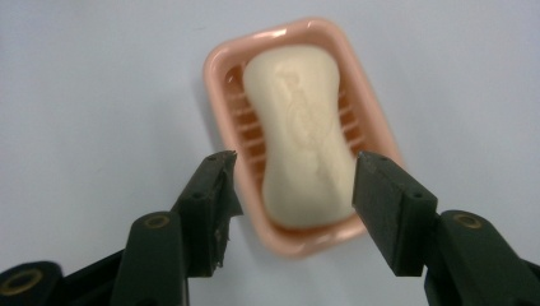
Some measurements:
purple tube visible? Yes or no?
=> No.
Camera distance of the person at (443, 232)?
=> Can't see any person.
How far does the camera sit from pixel (512, 168)?
=> 17.8 cm.
